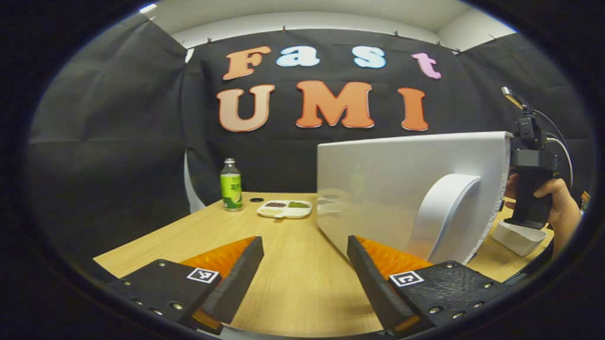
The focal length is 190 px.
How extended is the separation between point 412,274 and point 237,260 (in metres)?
0.100

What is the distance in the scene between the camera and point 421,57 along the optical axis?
84.9cm

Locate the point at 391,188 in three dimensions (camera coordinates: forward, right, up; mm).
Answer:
(172, 88, -21)

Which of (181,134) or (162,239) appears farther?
(181,134)

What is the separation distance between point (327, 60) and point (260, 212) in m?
0.948

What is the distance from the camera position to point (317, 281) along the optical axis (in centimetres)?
23.5

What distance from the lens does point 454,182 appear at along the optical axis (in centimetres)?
9.4

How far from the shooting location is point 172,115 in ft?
2.725

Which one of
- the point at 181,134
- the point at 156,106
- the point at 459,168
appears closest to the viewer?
the point at 459,168

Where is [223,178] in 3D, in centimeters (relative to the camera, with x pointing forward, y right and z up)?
(52.2, -23.0, -3.0)

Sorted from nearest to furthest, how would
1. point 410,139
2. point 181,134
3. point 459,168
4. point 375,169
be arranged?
point 459,168
point 410,139
point 375,169
point 181,134

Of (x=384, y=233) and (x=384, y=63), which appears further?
(x=384, y=63)

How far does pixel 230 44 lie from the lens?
95.4 cm

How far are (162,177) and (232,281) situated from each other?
3.067 feet

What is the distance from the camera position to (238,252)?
11.5 cm

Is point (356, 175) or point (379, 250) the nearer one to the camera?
point (379, 250)

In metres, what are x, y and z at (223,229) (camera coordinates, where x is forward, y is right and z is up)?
(0.418, -0.194, -0.166)

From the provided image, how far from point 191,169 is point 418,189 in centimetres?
109.9

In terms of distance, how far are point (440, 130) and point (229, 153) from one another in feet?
3.955

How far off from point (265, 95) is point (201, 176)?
2.046 ft

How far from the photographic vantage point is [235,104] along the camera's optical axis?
904 mm

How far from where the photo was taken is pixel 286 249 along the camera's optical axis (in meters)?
0.340

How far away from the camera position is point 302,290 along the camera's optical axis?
0.700 feet
